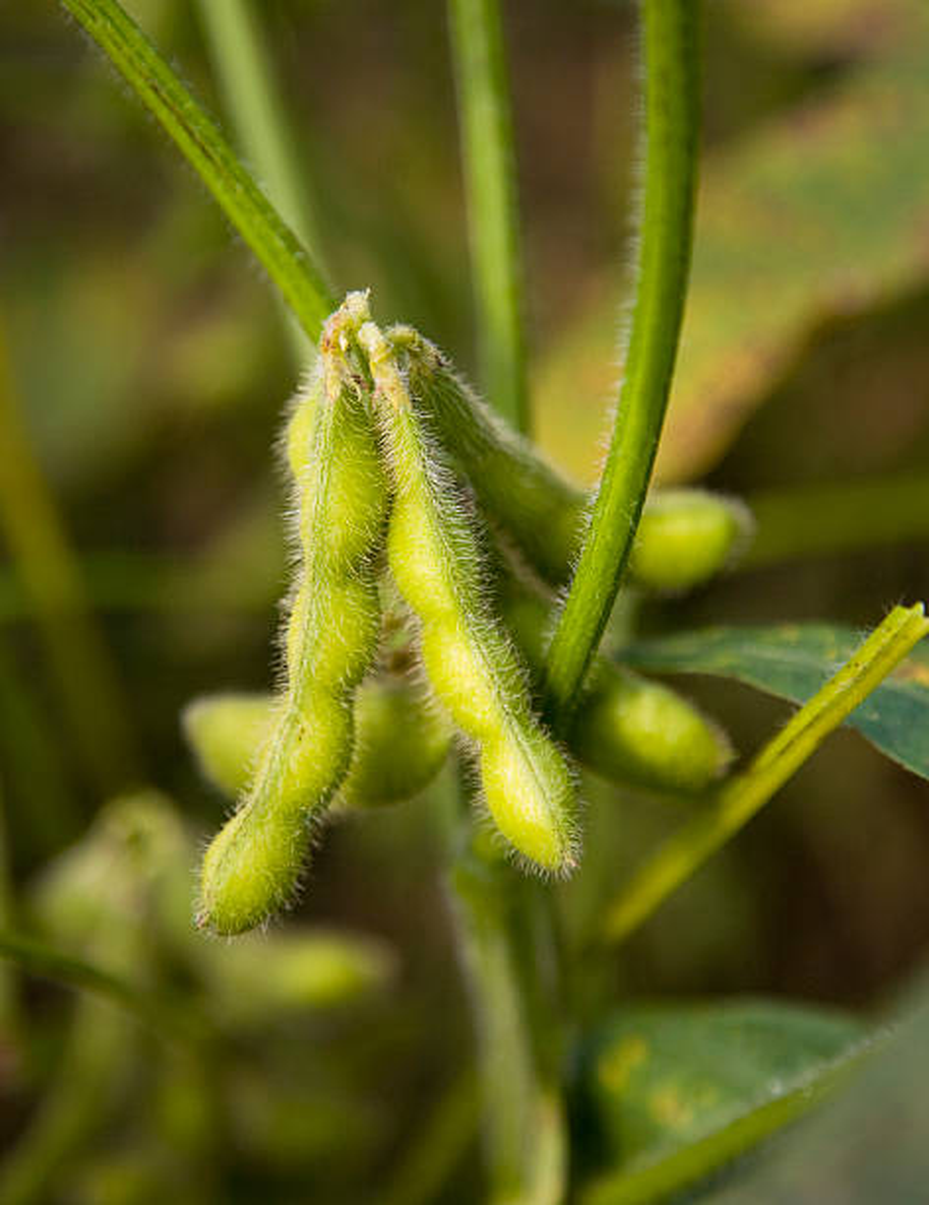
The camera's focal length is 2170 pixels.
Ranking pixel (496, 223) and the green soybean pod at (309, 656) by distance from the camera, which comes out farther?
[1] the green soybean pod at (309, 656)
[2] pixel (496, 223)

[2] pixel (496, 223)

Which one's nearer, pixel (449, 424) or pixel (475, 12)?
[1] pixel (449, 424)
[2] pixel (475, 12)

[1] pixel (449, 424)

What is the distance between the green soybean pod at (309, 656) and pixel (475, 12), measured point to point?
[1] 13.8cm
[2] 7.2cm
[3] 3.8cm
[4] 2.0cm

[2] 7.2cm

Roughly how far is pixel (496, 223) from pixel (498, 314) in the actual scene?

0.9cm

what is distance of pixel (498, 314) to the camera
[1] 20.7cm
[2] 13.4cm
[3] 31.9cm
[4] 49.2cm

[1] 20.7cm

